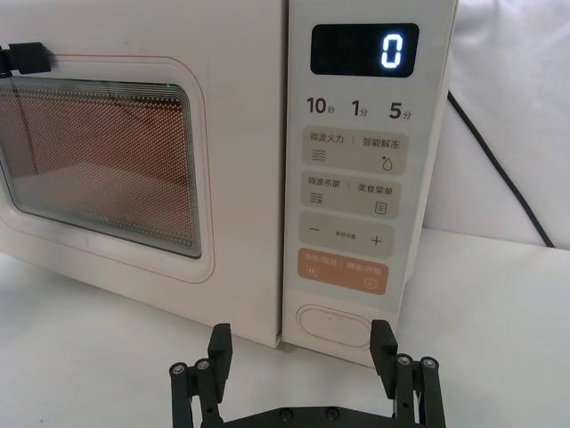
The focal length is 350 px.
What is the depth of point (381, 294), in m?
0.22
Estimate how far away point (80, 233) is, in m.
0.32
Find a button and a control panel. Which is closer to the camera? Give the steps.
Button: at (331, 324), depth ≈ 24.7 cm
Control panel: at (352, 178), depth ≈ 20.1 cm
Depths: 20.1 < 24.7
Closer: control panel
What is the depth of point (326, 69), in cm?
18.4
